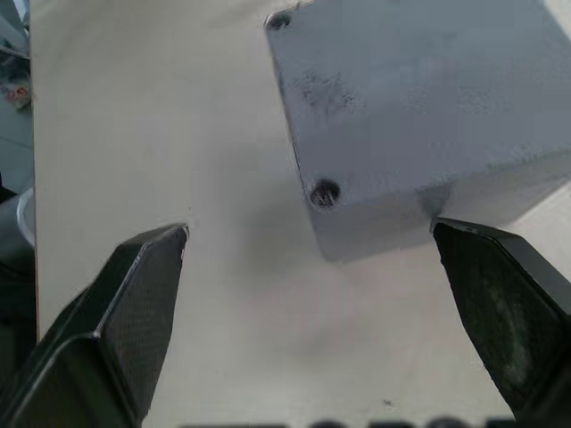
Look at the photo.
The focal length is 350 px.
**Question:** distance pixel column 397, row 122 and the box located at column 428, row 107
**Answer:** Approximately 9 millimeters

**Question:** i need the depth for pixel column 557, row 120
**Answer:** Approximately 85 millimeters

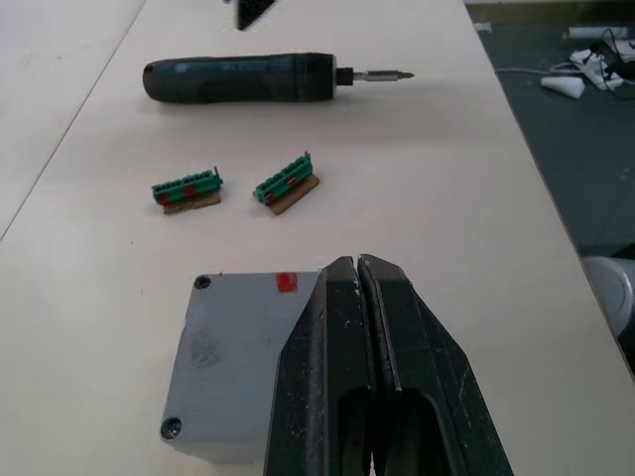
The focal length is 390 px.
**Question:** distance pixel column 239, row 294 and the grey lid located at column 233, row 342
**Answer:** Approximately 21 millimeters

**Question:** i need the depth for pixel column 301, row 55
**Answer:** Approximately 298 millimeters

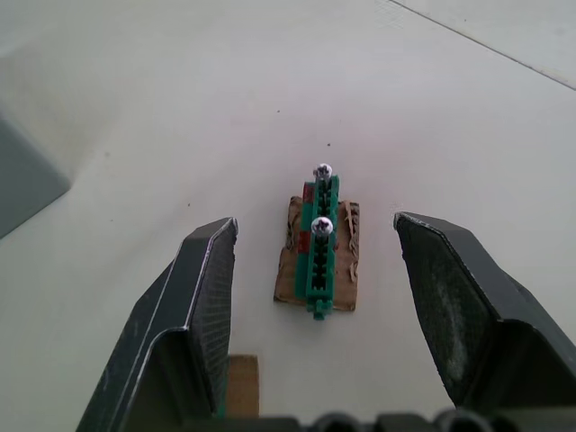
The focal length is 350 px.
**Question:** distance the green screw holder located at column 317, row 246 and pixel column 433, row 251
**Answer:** Approximately 50 millimeters

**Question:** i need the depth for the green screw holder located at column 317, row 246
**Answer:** Approximately 122 millimeters

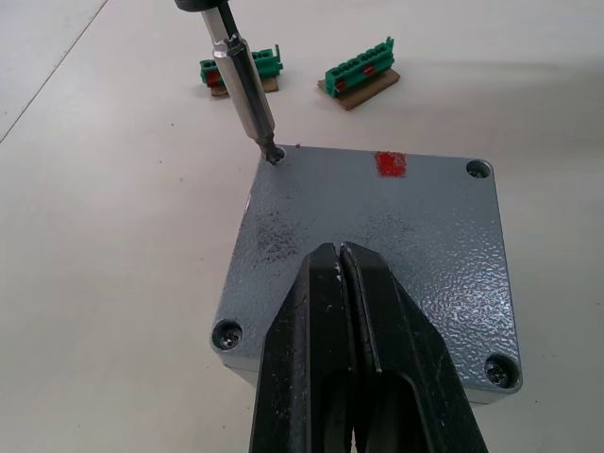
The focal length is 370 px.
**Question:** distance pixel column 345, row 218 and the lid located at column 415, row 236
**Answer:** Approximately 19 millimeters

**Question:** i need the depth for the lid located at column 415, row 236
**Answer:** Approximately 99 millimeters

